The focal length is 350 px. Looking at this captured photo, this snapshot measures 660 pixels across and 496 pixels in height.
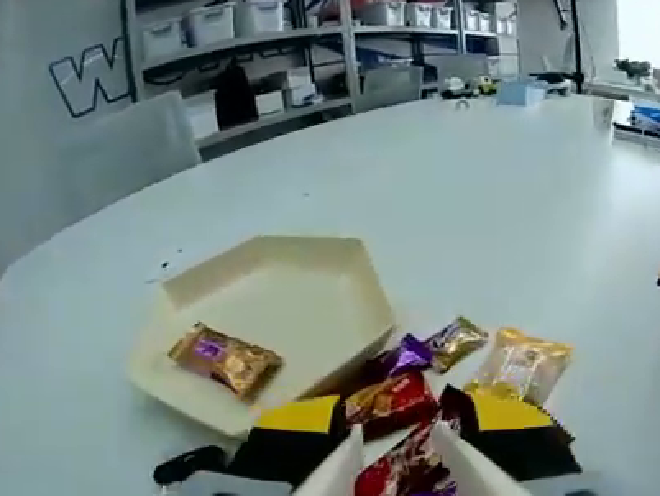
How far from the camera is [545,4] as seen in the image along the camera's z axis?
3447 millimetres

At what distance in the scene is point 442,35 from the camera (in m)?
2.902

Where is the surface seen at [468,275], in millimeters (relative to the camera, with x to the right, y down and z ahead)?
(117, 23, 277)

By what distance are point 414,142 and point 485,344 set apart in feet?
1.947

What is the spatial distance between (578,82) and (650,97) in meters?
1.146

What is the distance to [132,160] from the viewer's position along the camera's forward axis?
2.961ft

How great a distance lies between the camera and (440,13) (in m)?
2.629

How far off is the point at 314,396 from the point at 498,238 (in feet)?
0.790

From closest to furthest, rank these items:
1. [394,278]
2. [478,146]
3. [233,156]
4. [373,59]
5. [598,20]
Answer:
1. [394,278]
2. [478,146]
3. [233,156]
4. [373,59]
5. [598,20]

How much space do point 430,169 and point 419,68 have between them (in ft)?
6.158

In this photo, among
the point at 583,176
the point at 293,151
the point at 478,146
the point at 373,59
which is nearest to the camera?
the point at 583,176

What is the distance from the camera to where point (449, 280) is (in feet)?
0.912

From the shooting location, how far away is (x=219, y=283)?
0.320 metres

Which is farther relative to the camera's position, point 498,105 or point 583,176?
point 498,105

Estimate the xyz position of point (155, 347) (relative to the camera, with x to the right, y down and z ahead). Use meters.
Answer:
(-0.139, 0.075, 0.239)

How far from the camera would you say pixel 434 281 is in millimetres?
281

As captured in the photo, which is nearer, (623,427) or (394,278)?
(623,427)

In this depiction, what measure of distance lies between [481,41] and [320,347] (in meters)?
4.589

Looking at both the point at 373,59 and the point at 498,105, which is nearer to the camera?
the point at 498,105

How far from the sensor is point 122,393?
232 mm

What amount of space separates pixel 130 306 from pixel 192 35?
1.943m

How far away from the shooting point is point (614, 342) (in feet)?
0.555

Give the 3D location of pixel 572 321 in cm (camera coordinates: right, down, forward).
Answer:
(17.0, 5.4, 20.0)
